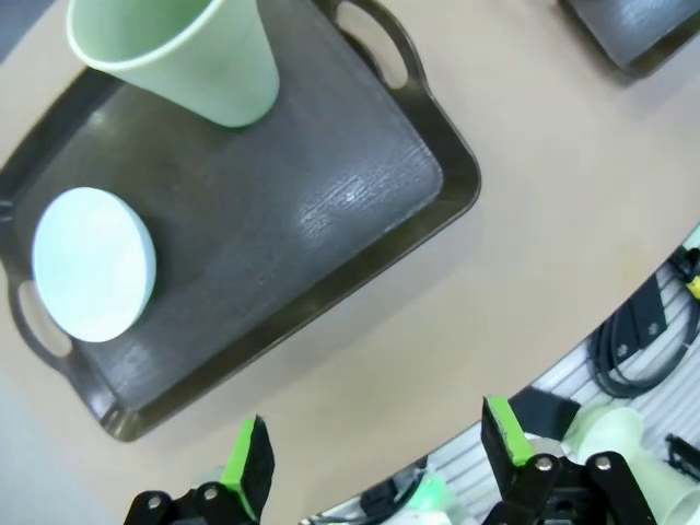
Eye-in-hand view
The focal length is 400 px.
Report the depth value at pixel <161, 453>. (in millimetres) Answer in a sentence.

Relative to the camera, pixel <161, 453> sits at a depth of 305 millimetres.

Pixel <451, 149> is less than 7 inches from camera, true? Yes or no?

no

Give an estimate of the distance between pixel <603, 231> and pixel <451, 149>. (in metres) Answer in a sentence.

From pixel <603, 231> to pixel <451, 149> it is 0.182 metres.

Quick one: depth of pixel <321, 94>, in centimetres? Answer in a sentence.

The depth of pixel <321, 94> is 27.2 centimetres.

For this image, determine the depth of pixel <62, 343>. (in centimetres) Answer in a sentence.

The distance from the camera to pixel <62, 343> is 27.8 centimetres.

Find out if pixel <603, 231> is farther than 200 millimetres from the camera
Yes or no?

yes

